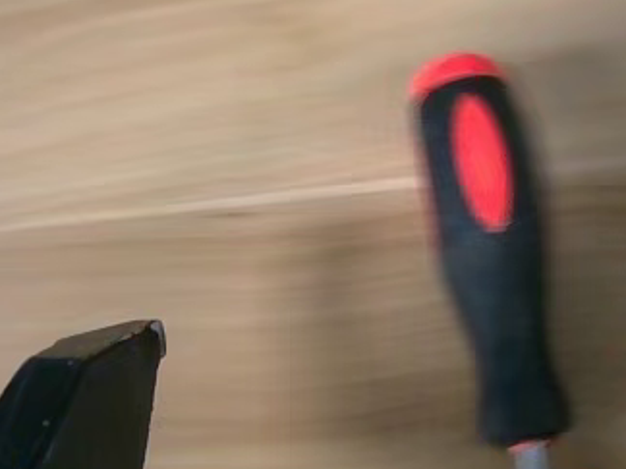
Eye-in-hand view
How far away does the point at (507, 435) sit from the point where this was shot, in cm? 13.3
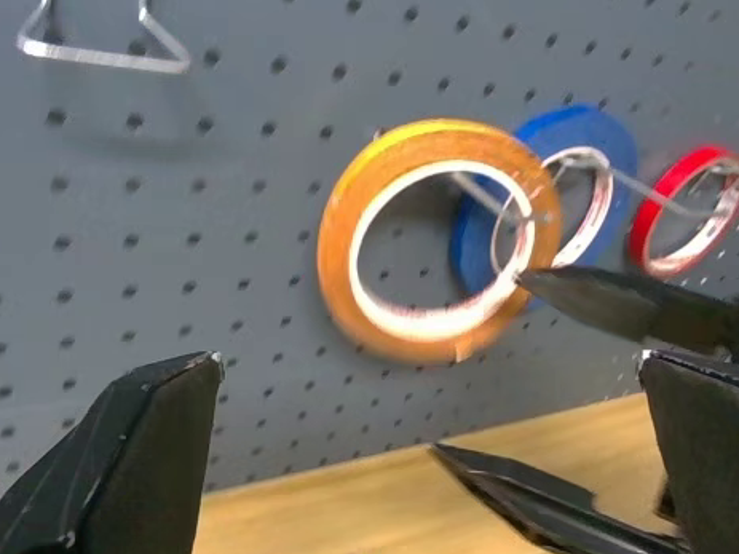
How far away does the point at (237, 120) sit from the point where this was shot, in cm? 23.5
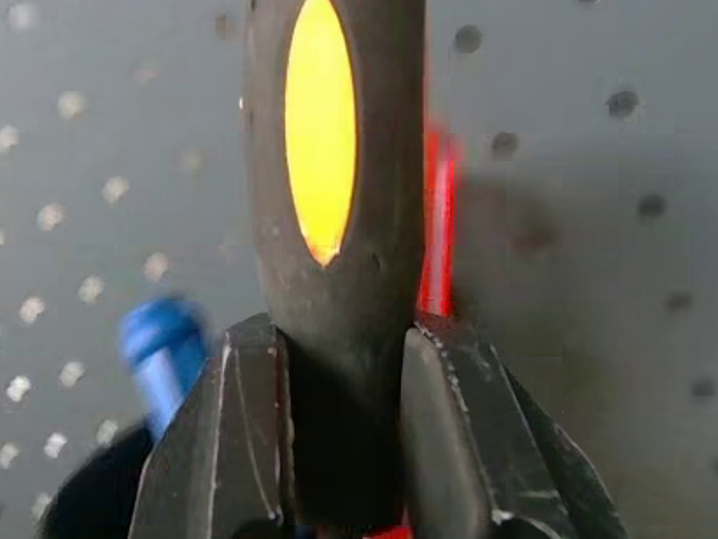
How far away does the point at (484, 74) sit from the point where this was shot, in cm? 14.5
